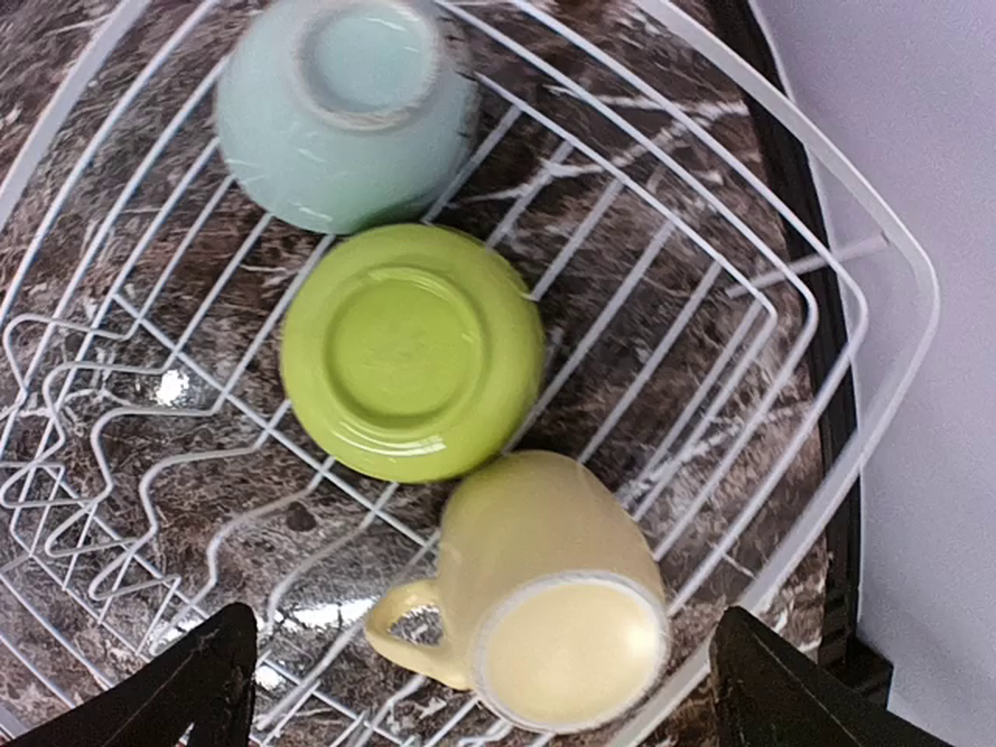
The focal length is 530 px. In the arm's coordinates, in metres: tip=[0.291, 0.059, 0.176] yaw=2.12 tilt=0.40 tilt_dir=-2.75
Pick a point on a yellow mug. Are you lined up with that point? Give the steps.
Yellow mug: pixel (545, 592)
Going straight down, the gripper lands at: (468, 508)
Offset right in the picture ≈ 0.017 m
Offset up in the picture ≈ -0.006 m
Picture right, in the arm's axes = (cos(yaw), sin(yaw)) = (cos(2.12), sin(2.12)) = (-0.522, 0.853)
Picture up, in the arm's axes = (-sin(yaw), cos(yaw)) = (-0.853, -0.522)
Move = offset right × picture right + offset up × picture up = 0.017 × (-0.522, 0.853) + (-0.006) × (-0.853, -0.522) = (-0.004, 0.018) m
Target = tip + move = (0.291, 0.059) + (-0.004, 0.018) = (0.287, 0.077) m
Length of the move = √((-0.004)² + 0.018²) = 0.018 m
Lined up (within 0.02 m)? 0.018 < 0.02, so yes
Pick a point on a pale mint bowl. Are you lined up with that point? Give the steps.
Pale mint bowl: pixel (347, 97)
Going straight down, the gripper lands at: (468, 508)
Offset right in the picture ≈ -0.041 m
Offset up in the picture ≈ 0.142 m
Picture right, in the arm's axes = (cos(yaw), sin(yaw)) = (cos(2.12), sin(2.12)) = (-0.522, 0.853)
Picture up, in the arm's axes = (-sin(yaw), cos(yaw)) = (-0.853, -0.522)
Move = offset right × picture right + offset up × picture up = -0.041 × (-0.522, 0.853) + 0.142 × (-0.853, -0.522) = (-0.100, -0.109) m
Target = tip + move = (0.291, 0.059) + (-0.100, -0.109) = (0.191, -0.050) m
Length of the move = √((-0.100)² + (-0.109)²) = 0.148 m
Lined up (within 0.02 m)? 0.148 ≥ 0.02, so no
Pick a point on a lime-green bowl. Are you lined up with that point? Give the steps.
Lime-green bowl: pixel (413, 350)
Going straight down, the gripper lands at: (468, 508)
Offset right in the picture ≈ -0.018 m
Offset up in the picture ≈ 0.057 m
Picture right, in the arm's axes = (cos(yaw), sin(yaw)) = (cos(2.12), sin(2.12)) = (-0.522, 0.853)
Picture up, in the arm's axes = (-sin(yaw), cos(yaw)) = (-0.853, -0.522)
Move = offset right × picture right + offset up × picture up = -0.018 × (-0.522, 0.853) + 0.057 × (-0.853, -0.522) = (-0.039, -0.045) m
Target = tip + move = (0.291, 0.059) + (-0.039, -0.045) = (0.252, 0.014) m
Length of the move = √((-0.039)² + (-0.045)²) = 0.060 m
Lined up (within 0.02 m)? 0.060 ≥ 0.02, so no
